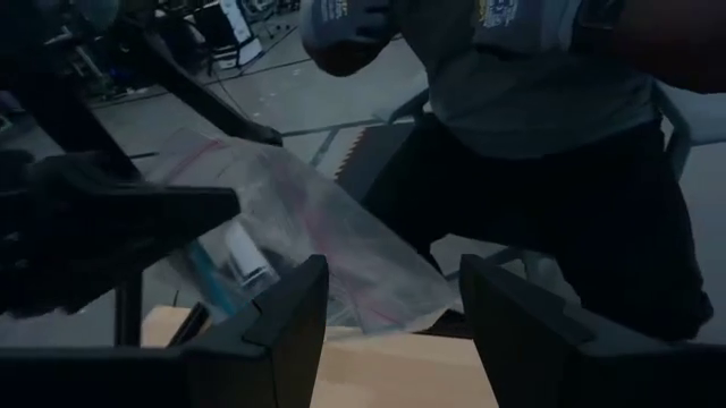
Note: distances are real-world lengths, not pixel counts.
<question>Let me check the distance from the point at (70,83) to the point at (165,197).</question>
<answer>29.7 centimetres</answer>
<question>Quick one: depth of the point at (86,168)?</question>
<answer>16.6 centimetres</answer>
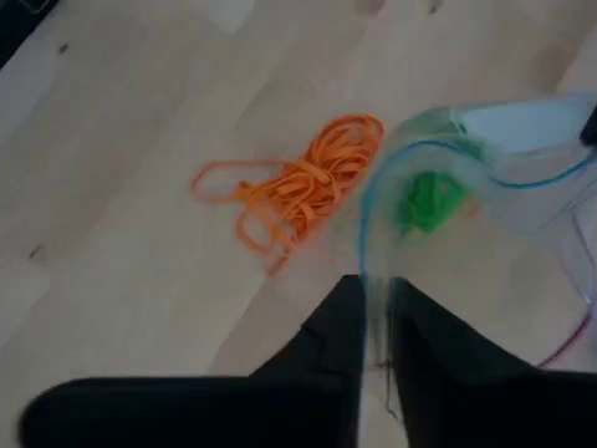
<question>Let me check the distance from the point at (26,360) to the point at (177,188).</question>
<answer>16.2 centimetres</answer>
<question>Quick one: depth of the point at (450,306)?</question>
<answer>32.8 centimetres</answer>
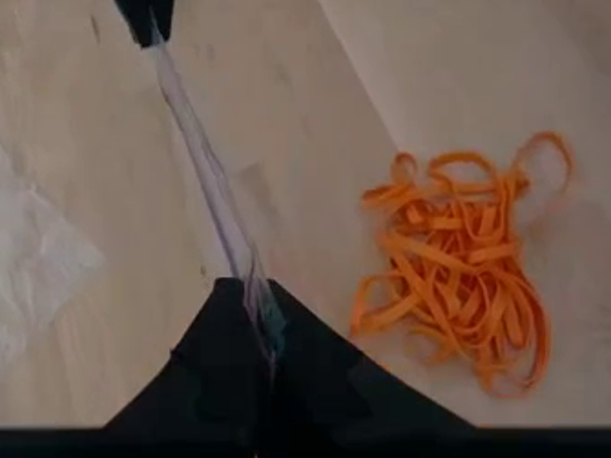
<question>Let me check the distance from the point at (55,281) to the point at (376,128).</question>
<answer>24.9 centimetres</answer>
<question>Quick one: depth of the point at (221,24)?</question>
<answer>45.3 centimetres</answer>
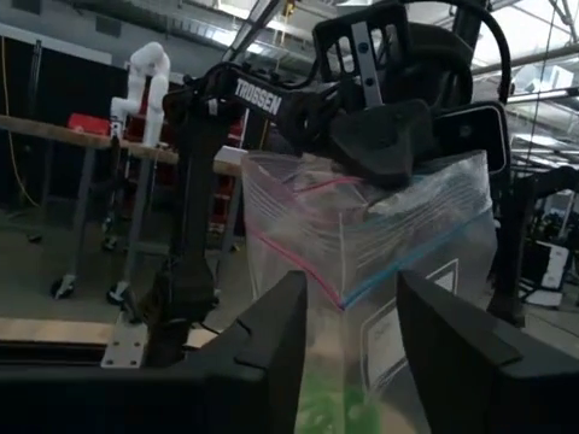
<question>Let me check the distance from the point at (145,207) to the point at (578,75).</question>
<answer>447.9 centimetres</answer>
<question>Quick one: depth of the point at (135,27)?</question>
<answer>477.1 centimetres</answer>
